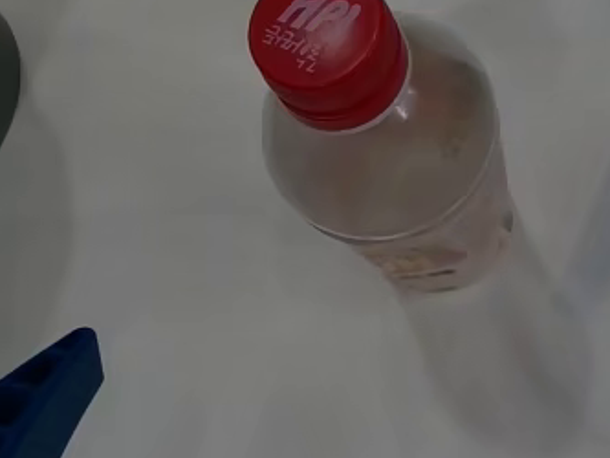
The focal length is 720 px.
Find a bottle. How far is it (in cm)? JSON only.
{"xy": [405, 147], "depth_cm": 17.8}
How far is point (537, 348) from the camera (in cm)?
31.7
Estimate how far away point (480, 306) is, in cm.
32.7
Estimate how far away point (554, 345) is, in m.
0.32
